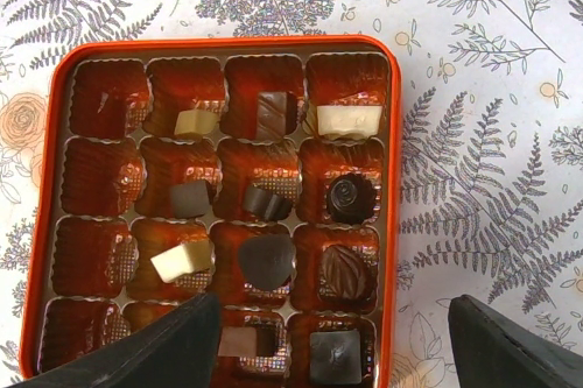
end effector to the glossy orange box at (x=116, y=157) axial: 15 cm
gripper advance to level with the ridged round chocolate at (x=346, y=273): 8 cm
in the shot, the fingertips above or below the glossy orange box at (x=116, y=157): below
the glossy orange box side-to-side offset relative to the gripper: left 13 cm
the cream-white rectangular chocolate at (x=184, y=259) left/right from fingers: left 8 cm
